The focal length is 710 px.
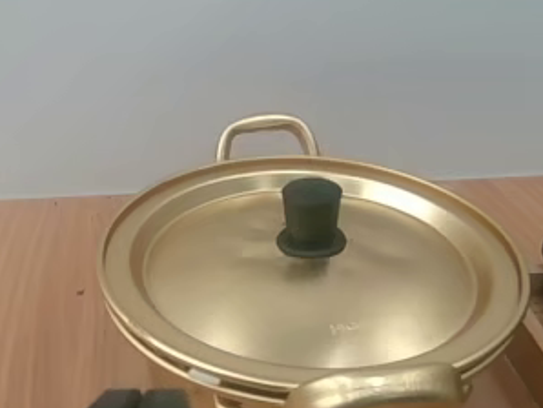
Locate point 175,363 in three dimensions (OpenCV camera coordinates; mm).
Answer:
(-33, 54, 236)

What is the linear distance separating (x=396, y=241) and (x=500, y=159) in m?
0.25

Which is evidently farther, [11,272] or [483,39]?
[483,39]

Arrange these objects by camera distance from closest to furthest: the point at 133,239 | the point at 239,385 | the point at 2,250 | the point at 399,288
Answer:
the point at 239,385 < the point at 399,288 < the point at 133,239 < the point at 2,250

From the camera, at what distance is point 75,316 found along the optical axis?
0.37 metres

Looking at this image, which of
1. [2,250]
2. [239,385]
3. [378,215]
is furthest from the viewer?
[2,250]

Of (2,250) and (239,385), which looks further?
(2,250)

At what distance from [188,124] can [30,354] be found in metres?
0.20

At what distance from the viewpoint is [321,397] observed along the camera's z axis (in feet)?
0.65

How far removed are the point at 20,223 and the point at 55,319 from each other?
113mm

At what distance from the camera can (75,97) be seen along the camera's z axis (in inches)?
17.89

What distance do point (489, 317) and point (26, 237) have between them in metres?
0.29

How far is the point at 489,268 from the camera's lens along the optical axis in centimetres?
28.4

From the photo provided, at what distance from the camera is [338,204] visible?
0.908 ft

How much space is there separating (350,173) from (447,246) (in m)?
0.07

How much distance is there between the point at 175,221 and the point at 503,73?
10.86 inches

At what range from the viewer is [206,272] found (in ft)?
0.90

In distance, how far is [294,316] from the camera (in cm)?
25.2

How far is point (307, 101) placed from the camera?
0.48 m

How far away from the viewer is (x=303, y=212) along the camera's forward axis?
10.75 inches

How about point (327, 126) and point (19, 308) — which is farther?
point (327, 126)

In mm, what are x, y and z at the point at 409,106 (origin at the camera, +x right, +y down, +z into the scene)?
(92, -65, 490)

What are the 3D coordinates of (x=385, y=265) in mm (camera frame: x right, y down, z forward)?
(44, 24, 281)
